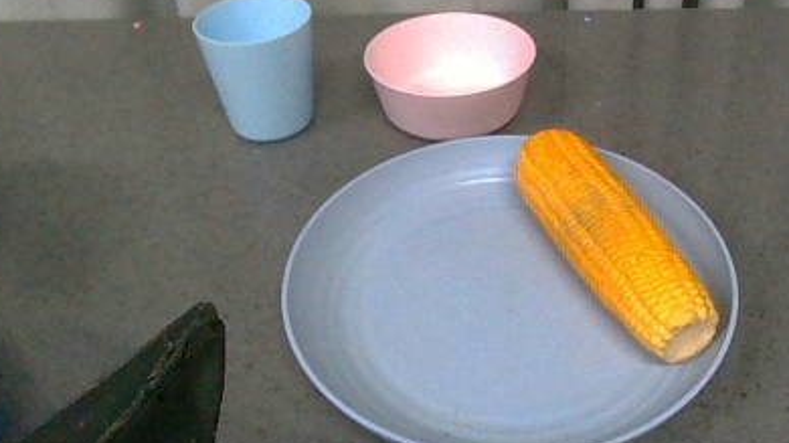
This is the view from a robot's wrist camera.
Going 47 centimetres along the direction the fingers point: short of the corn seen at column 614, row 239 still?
no
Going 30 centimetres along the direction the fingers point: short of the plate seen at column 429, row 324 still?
no
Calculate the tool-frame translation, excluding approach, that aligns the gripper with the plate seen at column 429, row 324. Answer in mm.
38 millimetres left, then 214 millimetres down
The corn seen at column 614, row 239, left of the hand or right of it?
right
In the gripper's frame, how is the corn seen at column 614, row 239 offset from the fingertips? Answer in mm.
53 millimetres right, then 171 millimetres down, then 244 millimetres forward
